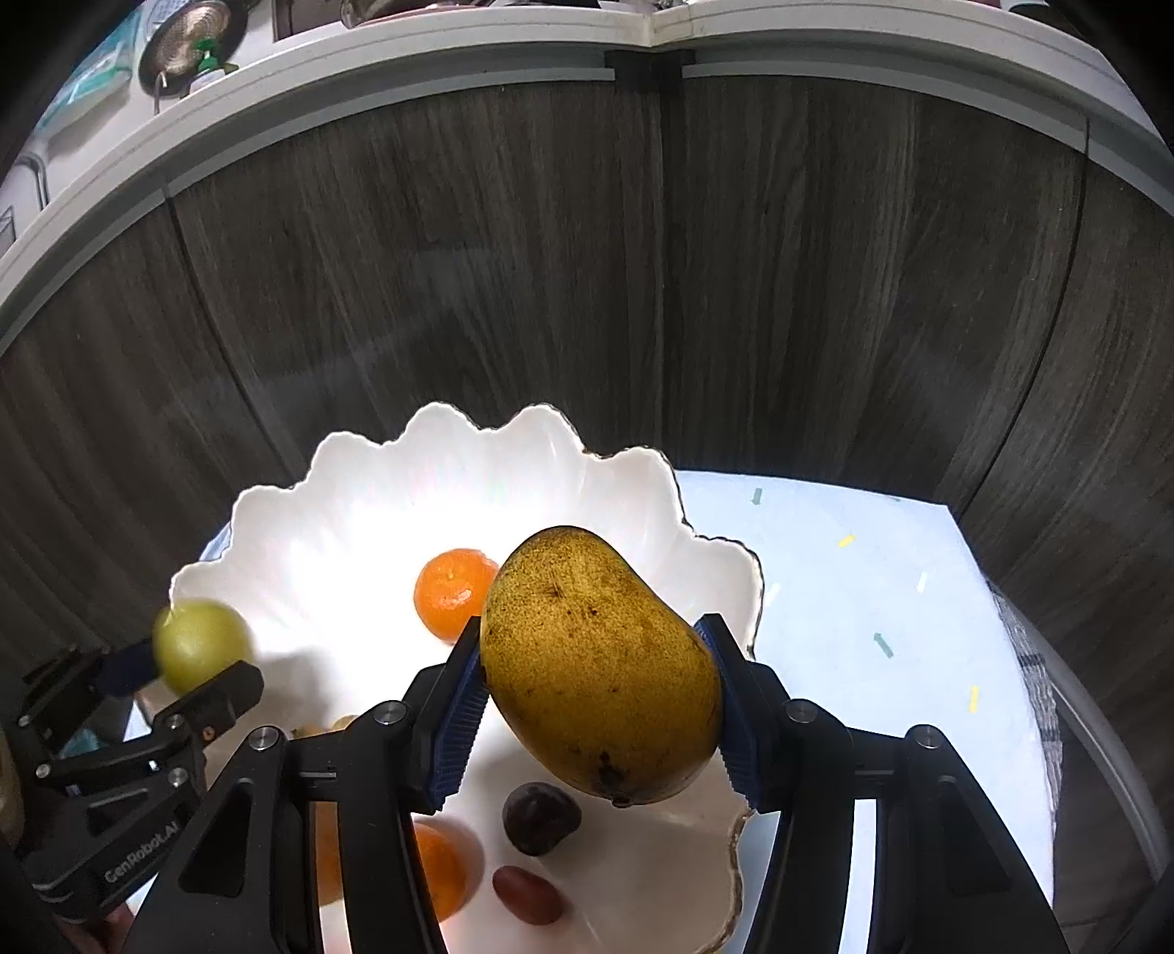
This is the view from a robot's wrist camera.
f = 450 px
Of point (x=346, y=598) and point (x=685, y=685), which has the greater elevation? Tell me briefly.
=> It's point (x=685, y=685).
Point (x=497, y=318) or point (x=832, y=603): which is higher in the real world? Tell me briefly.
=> It's point (x=497, y=318).
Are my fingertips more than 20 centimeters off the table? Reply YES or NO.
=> NO
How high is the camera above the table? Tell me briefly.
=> It's 20.1 centimeters up.
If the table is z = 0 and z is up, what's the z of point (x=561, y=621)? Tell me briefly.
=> It's 11.7 centimeters up.
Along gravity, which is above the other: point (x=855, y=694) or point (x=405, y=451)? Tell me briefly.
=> Point (x=405, y=451) is higher.
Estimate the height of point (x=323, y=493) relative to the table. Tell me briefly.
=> It's 6.5 centimeters up.
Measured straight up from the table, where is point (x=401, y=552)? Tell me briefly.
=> It's 2.8 centimeters up.
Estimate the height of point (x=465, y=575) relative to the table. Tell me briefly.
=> It's 4.9 centimeters up.
